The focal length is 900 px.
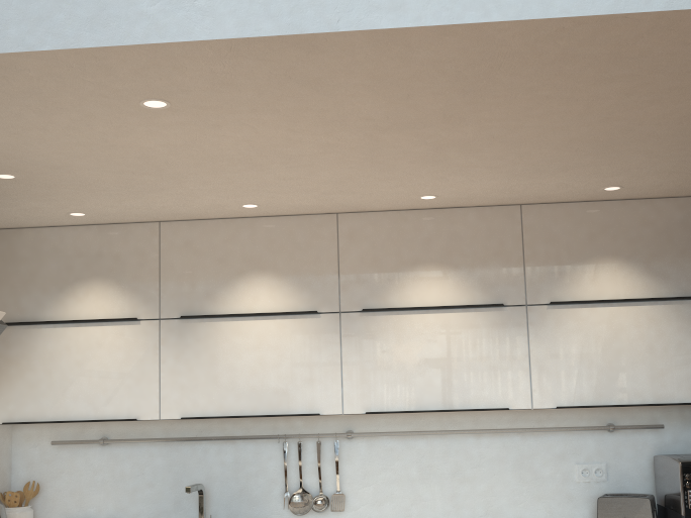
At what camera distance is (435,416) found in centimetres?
437

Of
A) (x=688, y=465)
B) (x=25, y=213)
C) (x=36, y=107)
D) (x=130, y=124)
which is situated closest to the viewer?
(x=36, y=107)

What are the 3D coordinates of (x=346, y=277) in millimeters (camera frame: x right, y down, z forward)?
(3, 86, 4198)

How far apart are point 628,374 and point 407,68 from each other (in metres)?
2.18

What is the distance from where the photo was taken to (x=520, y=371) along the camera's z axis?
4055 mm

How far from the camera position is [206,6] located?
2.23 meters

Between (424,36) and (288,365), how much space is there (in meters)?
2.24

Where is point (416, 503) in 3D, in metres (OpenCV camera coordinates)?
(0.35, 1.19, 4.31)

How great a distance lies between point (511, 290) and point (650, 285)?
0.62 m

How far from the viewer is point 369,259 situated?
4.20m

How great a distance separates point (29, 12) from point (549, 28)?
1.29 meters

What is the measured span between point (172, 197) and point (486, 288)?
1475 millimetres

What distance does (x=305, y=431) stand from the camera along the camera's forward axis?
14.5ft

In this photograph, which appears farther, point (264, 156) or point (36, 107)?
point (264, 156)

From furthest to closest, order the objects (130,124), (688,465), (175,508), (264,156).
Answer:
(175,508) → (688,465) → (264,156) → (130,124)

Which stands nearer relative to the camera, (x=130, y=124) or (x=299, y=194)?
(x=130, y=124)

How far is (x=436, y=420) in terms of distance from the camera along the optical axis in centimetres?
437

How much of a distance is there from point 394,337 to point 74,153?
1.69m

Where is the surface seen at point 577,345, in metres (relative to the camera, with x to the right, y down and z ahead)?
(1.05, 0.39, 4.05)

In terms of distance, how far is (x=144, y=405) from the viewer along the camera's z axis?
4.19 m

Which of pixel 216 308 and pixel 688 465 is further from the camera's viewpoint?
pixel 216 308

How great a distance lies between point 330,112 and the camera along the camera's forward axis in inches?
110

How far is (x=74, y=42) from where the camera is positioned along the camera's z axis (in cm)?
224
